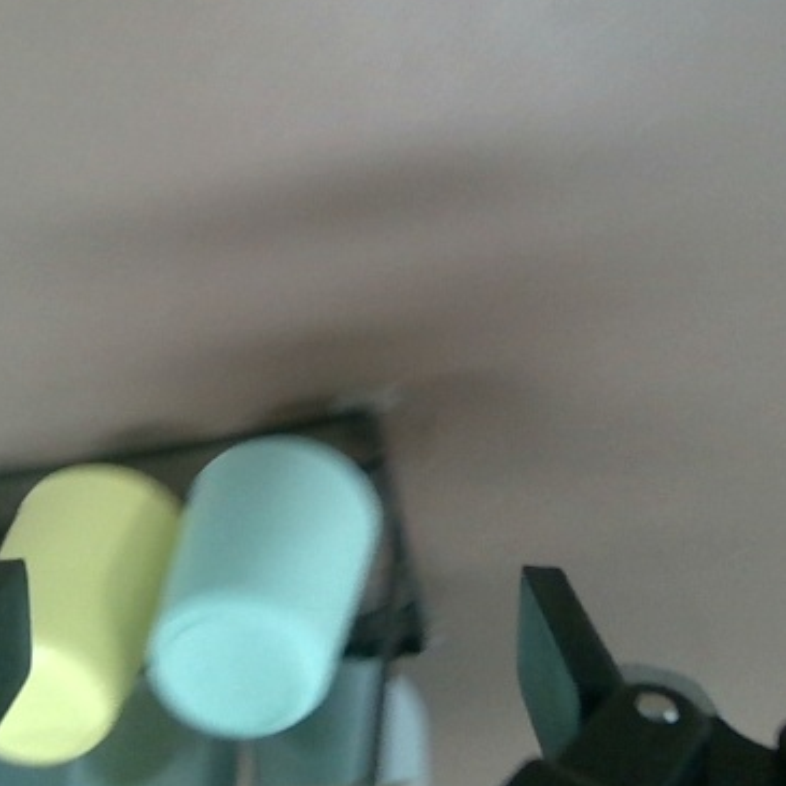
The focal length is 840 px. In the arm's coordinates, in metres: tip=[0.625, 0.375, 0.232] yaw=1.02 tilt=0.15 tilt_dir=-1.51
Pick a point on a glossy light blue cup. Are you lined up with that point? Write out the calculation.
Glossy light blue cup: at (281, 520)
Where the gripper would land: (372, 305)
Offset right in the image ≈ -0.022 m
Offset up in the image ≈ -0.046 m
Image right, in the arm's axes = (cos(yaw), sin(yaw)) = (cos(1.02), sin(1.02)) = (0.523, 0.852)
Image up, in the arm's axes = (-sin(yaw), cos(yaw)) = (-0.852, 0.523)
Move = offset right × image right + offset up × image up = -0.022 × (0.523, 0.852) + (-0.046) × (-0.852, 0.523) = (0.028, -0.043) m
Goal = tip + move = (0.625, 0.375) + (0.028, -0.043) = (0.653, 0.332) m
Distance to move = √(0.028² + (-0.043)²) = 0.051 m
Lined up (within 0.02 m)? 0.051 ≥ 0.02, so no
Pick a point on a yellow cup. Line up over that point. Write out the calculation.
Yellow cup: at (95, 530)
Where the gripper would land: (372, 305)
Offset right in the image ≈ -0.092 m
Offset up in the image ≈ -0.058 m
Image right, in the arm's axes = (cos(yaw), sin(yaw)) = (cos(1.02), sin(1.02)) = (0.523, 0.852)
Image up, in the arm's axes = (-sin(yaw), cos(yaw)) = (-0.852, 0.523)
Move = offset right × image right + offset up × image up = -0.092 × (0.523, 0.852) + (-0.058) × (-0.852, 0.523) = (0.001, -0.109) m
Goal = tip + move = (0.625, 0.375) + (0.001, -0.109) = (0.626, 0.266) m
Distance to move = √(0.001² + (-0.109)²) = 0.109 m
Lined up already (within 0.02 m)? 0.109 ≥ 0.02, so no
